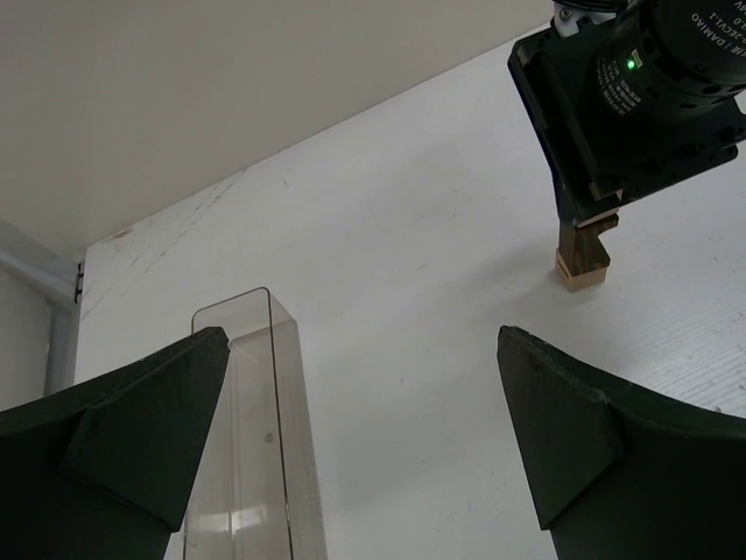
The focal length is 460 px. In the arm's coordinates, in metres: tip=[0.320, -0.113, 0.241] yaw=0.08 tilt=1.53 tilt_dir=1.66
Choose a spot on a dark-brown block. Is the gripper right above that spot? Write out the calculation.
Dark-brown block: at (579, 244)
Going straight down, the gripper lands at: (461, 489)
Error right in the picture ≈ 0.113 m
Error up in the picture ≈ 0.140 m
Picture right, in the arm's axes = (cos(yaw), sin(yaw)) = (cos(0.08), sin(0.08)) = (0.997, 0.080)
Picture up, in the arm's axes = (-sin(yaw), cos(yaw)) = (-0.080, 0.997)
Move = error right · picture right + error up · picture up = 0.113 · (0.997, 0.080) + 0.140 · (-0.080, 0.997) = (0.101, 0.149) m
Goal = tip + move = (0.320, -0.113) + (0.101, 0.149) = (0.421, 0.036) m
Distance to move = √(0.101² + 0.149²) = 0.180 m
Lined up (within 0.02 m)? 0.180 ≥ 0.02, so no
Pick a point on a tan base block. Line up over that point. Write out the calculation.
Tan base block: at (583, 277)
Going straight down, the gripper lands at: (461, 489)
Error right in the picture ≈ 0.118 m
Error up in the picture ≈ 0.144 m
Picture right, in the arm's axes = (cos(yaw), sin(yaw)) = (cos(0.08), sin(0.08)) = (0.997, 0.080)
Picture up, in the arm's axes = (-sin(yaw), cos(yaw)) = (-0.080, 0.997)
Move = error right · picture right + error up · picture up = 0.118 · (0.997, 0.080) + 0.144 · (-0.080, 0.997) = (0.106, 0.153) m
Goal = tip + move = (0.320, -0.113) + (0.106, 0.153) = (0.426, 0.040) m
Distance to move = √(0.106² + 0.153²) = 0.186 m
Lined up already (within 0.02 m)? 0.186 ≥ 0.02, so no
